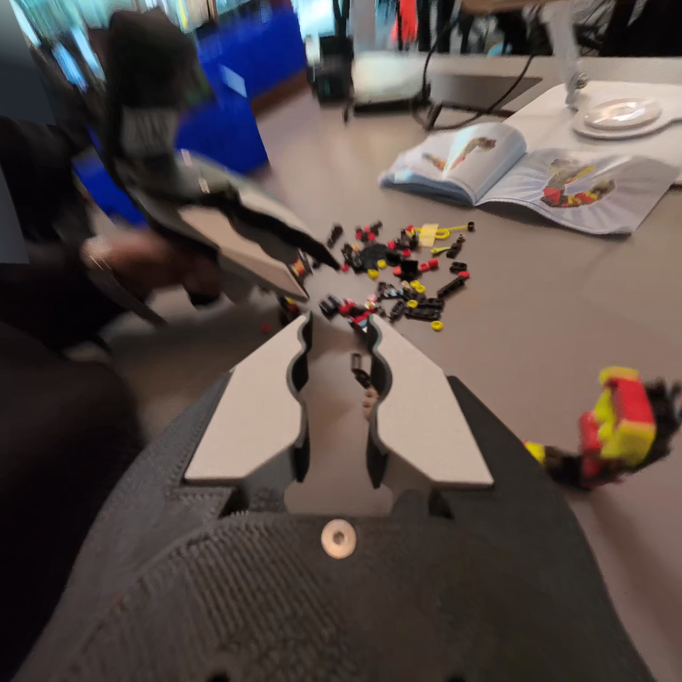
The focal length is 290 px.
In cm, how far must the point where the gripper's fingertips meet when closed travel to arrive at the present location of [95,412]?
20.4

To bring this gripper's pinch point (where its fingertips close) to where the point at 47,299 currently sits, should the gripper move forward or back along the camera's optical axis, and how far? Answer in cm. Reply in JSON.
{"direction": "forward", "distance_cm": 10.5}

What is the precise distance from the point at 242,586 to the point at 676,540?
0.207 meters

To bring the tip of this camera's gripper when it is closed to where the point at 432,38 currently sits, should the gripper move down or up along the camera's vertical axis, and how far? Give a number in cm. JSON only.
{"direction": "up", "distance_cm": 211.4}

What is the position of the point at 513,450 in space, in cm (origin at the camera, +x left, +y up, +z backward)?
(-4.2, -2.7, -7.0)

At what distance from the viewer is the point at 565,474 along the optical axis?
15.2 centimetres

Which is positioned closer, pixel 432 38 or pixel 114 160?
pixel 114 160

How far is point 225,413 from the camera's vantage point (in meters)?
0.079

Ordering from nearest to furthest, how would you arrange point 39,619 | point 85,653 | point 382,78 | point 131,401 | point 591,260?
point 85,653, point 39,619, point 591,260, point 131,401, point 382,78

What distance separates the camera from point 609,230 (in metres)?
0.236

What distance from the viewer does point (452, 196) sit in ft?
1.038

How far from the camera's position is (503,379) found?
198mm

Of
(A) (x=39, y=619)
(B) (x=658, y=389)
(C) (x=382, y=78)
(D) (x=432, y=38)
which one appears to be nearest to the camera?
(B) (x=658, y=389)

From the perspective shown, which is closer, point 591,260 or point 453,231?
point 591,260

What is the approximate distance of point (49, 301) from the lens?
0.849ft

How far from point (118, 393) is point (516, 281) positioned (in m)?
0.348

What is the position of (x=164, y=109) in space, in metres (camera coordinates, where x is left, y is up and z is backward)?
(0.119, 0.156, -0.194)

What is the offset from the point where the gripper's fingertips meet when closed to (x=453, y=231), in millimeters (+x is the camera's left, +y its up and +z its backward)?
(-114, 97, -137)

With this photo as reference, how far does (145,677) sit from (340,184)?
0.448m

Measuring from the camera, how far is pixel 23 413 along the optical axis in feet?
0.585

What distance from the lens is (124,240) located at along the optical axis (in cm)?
23.7

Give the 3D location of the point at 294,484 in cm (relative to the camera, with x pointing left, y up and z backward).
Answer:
(3.2, -9.8, -19.5)

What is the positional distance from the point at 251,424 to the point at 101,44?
0.231 meters

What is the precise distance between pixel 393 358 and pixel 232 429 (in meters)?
0.056

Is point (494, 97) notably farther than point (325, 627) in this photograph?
Yes

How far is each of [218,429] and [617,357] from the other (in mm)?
241

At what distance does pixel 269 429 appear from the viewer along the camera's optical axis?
2.93 inches
